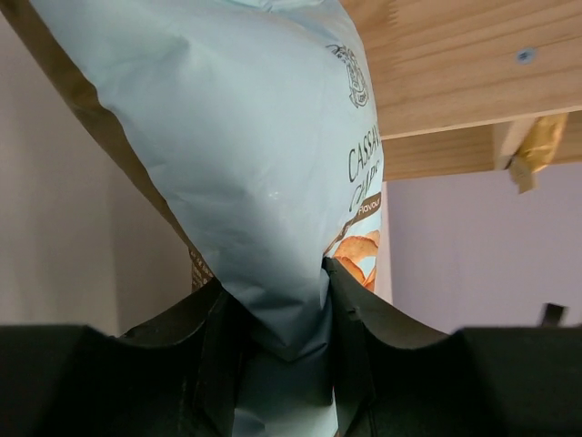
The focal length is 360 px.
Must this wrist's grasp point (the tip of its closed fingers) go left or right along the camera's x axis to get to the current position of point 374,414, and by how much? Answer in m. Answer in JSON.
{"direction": "right", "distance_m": 0.018}

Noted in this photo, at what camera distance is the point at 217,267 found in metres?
0.089

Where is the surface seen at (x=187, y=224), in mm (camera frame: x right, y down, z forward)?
(-25, 1, 83)

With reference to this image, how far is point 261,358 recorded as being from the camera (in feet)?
0.345

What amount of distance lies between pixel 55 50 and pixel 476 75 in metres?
0.231

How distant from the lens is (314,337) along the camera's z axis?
10.2 cm

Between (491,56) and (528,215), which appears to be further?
(528,215)

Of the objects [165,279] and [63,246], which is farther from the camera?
[165,279]

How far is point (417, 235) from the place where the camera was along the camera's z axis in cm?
80.1

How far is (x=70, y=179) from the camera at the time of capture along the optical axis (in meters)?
0.174

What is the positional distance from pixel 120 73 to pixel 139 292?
0.163 meters

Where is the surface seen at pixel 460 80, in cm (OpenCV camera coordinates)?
(10.8, -9.1, 22.7)

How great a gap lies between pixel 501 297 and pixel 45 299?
80.0cm

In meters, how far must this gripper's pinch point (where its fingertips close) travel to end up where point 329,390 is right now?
0.054

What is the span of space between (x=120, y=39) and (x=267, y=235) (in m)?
0.050

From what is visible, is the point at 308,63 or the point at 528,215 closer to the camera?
the point at 308,63

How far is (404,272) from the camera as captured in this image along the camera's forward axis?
81.9cm

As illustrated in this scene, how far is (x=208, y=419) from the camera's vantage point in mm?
76

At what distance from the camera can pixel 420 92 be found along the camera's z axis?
0.238 meters

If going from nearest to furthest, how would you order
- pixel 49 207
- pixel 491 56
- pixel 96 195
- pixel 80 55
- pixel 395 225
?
pixel 80 55 → pixel 49 207 → pixel 96 195 → pixel 491 56 → pixel 395 225

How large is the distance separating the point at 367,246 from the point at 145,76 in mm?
104

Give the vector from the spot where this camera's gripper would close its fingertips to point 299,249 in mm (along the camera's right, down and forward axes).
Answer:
(4, -12, -58)

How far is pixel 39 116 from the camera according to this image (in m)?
0.163

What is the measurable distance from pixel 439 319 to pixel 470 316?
0.210ft

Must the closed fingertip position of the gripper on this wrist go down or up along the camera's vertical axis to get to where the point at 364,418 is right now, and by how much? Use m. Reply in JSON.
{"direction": "down", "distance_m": 0.022}

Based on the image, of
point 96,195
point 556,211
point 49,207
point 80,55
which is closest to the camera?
point 80,55

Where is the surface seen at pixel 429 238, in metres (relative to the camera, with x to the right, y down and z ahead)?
(0.306, 0.036, 0.790)
